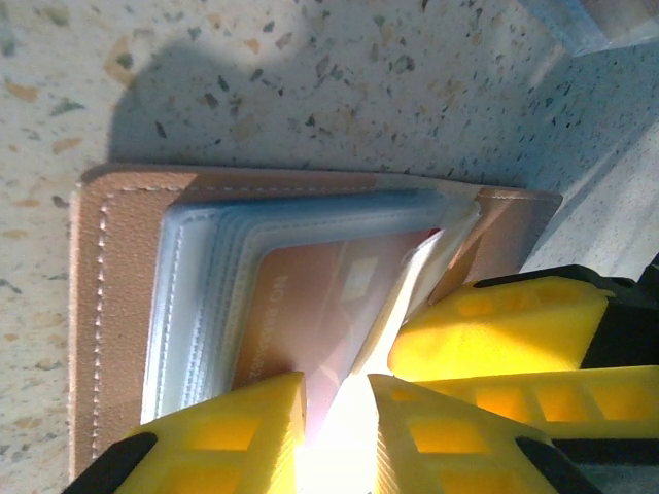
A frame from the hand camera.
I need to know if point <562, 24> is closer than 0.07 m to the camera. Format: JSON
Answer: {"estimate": false}
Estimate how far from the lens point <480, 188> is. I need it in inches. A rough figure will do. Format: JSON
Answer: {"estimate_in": 5}
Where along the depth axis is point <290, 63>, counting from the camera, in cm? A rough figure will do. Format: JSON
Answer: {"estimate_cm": 7}
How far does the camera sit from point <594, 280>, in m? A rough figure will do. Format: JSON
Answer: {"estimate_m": 0.12}
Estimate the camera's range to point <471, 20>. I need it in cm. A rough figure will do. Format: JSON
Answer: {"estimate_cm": 9}
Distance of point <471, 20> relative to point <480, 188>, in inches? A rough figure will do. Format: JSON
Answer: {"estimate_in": 2}
